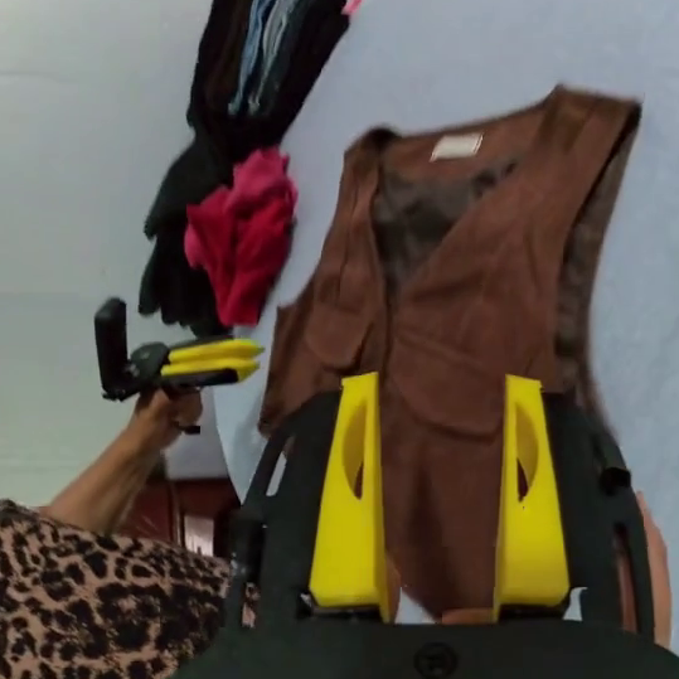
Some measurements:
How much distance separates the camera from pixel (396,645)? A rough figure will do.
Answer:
Roughly 40 millimeters
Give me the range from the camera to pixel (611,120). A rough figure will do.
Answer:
Roughly 184 millimeters
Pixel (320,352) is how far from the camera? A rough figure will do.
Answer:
Roughly 461 millimeters
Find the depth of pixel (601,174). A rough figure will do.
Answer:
Roughly 193 millimeters
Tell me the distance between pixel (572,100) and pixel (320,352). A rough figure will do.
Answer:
Roughly 385 millimeters
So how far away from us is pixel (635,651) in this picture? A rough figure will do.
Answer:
Roughly 26 millimeters
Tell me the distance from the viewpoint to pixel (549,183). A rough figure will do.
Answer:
Roughly 225 millimeters
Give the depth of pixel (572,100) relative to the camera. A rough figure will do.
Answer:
Roughly 208 millimeters
